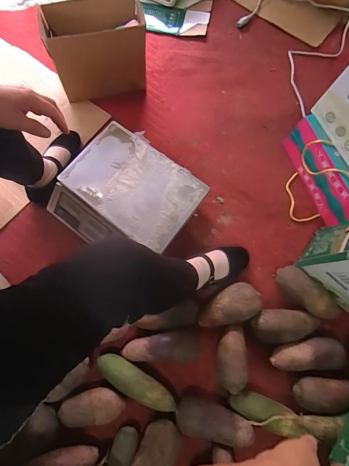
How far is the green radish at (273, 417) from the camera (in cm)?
60.3
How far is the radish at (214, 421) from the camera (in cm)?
59.9
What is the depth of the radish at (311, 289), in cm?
69.8
